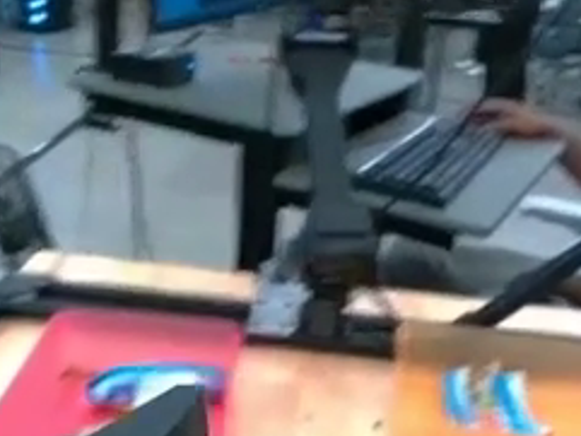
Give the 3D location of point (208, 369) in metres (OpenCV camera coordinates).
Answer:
(-0.080, 0.151, 0.777)

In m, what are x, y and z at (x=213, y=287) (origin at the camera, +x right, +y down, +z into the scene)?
(-0.095, 0.090, 0.997)

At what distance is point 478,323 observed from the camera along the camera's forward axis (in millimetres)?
846

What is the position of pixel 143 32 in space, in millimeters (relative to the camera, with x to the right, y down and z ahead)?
(-246, -313, 1372)

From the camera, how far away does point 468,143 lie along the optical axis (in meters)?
1.417

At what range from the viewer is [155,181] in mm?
3690

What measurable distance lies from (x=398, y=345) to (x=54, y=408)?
1.184 feet

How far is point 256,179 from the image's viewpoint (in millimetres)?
1261

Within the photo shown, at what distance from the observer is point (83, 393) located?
0.767 metres

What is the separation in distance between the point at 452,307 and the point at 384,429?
26.9cm

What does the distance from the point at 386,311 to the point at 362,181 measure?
0.305 metres

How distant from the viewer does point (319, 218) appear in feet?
2.838

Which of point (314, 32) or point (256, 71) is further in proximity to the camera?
point (256, 71)

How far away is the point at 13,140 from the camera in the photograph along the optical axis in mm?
4222

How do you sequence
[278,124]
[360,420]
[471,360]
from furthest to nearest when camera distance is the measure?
[278,124]
[471,360]
[360,420]

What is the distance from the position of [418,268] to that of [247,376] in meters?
0.453

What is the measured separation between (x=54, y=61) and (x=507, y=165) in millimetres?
4875

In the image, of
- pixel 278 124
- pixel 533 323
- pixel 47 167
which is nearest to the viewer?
pixel 533 323

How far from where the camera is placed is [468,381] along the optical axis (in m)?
0.794

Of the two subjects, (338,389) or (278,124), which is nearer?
(338,389)

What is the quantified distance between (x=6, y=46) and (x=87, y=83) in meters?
4.763

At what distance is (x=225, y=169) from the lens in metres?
3.935

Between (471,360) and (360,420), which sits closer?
(360,420)
